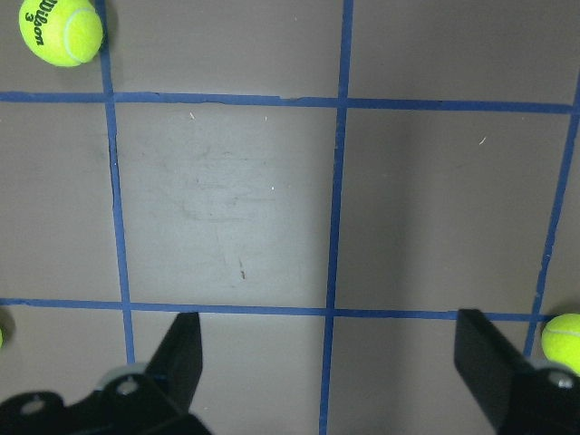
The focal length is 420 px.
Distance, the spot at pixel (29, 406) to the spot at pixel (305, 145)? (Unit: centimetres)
About 37.3 centimeters.
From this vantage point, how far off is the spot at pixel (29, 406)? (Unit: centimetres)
About 9.0 centimeters.
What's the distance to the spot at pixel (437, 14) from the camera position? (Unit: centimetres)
About 40.3 centimeters.
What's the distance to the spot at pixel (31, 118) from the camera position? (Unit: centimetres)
About 43.4 centimeters.
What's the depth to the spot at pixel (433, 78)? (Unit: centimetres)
About 41.9 centimeters.
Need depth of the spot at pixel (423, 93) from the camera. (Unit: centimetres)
About 42.4 centimeters.
